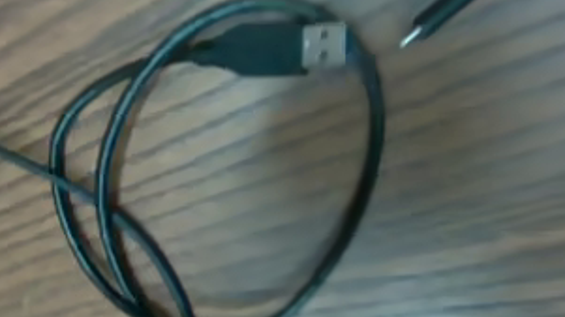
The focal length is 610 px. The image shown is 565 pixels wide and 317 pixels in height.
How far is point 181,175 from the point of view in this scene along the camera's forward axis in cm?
21.2

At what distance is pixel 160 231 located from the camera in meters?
0.218

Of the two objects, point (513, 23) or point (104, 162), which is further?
point (104, 162)

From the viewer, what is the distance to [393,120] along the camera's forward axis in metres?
0.195

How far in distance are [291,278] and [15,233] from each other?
4.28 inches

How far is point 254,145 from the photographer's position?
0.205 meters

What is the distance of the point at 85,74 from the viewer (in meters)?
0.210

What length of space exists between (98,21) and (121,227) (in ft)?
0.239

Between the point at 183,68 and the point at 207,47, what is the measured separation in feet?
0.037

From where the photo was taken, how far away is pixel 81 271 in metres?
0.227

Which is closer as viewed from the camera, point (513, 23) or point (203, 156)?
point (513, 23)

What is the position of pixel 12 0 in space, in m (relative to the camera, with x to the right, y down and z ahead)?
(-0.093, -0.054, 0.210)

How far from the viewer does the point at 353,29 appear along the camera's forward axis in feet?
0.629

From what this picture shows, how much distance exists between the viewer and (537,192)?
7.55 inches

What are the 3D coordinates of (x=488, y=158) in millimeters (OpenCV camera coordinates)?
(63, 0, 192)

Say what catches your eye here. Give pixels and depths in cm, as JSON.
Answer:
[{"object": "flat silver-tipped USB plug", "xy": [290, 51], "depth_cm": 19.5}]

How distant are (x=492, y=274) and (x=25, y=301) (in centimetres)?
17.6
